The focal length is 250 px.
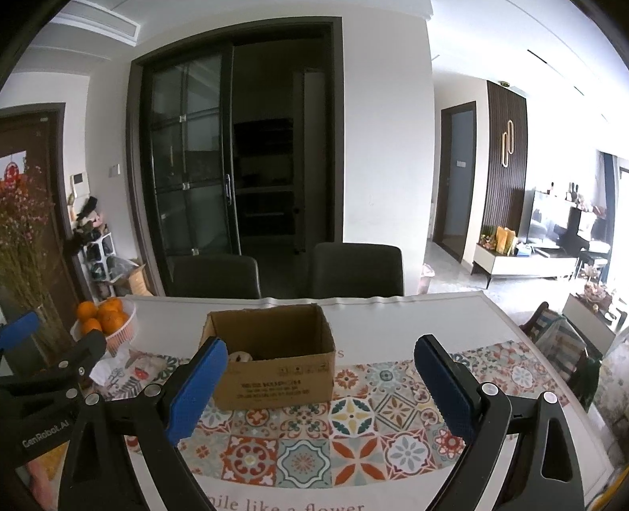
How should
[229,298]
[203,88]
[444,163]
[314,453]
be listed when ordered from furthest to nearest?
1. [444,163]
2. [203,88]
3. [229,298]
4. [314,453]

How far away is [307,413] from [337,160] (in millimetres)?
1356

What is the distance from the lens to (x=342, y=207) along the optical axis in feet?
5.026

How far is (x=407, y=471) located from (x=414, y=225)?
1527 millimetres

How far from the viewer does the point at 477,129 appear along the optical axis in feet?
7.084

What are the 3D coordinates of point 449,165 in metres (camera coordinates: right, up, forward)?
(2.064, 1.415, 3.194)

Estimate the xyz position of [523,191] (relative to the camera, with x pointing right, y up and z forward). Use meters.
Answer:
(2.547, 0.842, 2.123)

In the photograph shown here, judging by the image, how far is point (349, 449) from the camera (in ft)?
1.076

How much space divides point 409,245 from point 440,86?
2.961 meters

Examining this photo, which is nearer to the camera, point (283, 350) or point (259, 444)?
point (259, 444)

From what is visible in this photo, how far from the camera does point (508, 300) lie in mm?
1941

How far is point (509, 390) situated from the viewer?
1.227 ft

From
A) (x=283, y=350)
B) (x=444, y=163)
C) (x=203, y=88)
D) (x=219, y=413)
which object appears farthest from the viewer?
(x=444, y=163)

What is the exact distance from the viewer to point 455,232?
10.614 feet

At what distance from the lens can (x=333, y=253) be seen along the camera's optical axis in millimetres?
974

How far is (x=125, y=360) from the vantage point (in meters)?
0.408

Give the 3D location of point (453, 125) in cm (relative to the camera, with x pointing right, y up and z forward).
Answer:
(205.9, 198.9, 287.6)

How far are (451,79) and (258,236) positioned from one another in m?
3.634

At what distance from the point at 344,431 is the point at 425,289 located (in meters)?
1.972

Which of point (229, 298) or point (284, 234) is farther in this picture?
point (284, 234)

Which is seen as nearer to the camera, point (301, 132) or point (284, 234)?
point (301, 132)

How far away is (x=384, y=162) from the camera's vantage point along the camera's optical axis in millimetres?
1423

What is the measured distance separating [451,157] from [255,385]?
3.926m
